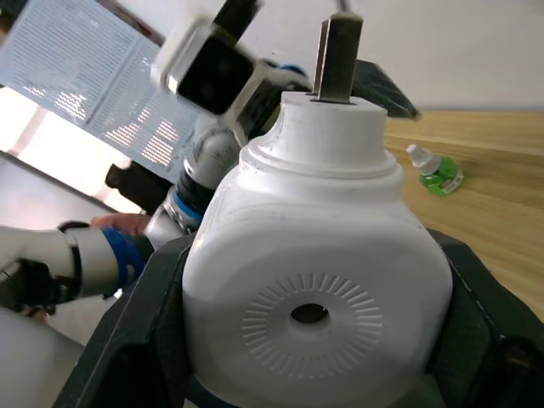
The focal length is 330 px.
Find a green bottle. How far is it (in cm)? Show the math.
Pixel: (440, 176)
Edge pixels: (413, 145), (454, 190)
Size in the image = √((454 − 413)² + (190 − 145)²) = 61 px
Real size ≈ 7.8 cm
Depth = focal length × real size / size in the image = 330 × 7.8 / 61 = 42.2 cm
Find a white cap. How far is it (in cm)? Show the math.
Pixel: (426, 161)
Edge pixels: (407, 152), (437, 169)
Size in the image = √((437 − 407)² + (169 − 152)²) = 34 px
Real size ≈ 4.1 cm
Depth = focal length × real size / size in the image = 330 × 4.1 / 34 = 39.8 cm
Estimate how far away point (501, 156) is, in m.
0.383
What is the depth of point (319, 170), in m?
0.065
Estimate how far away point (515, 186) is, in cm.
35.2
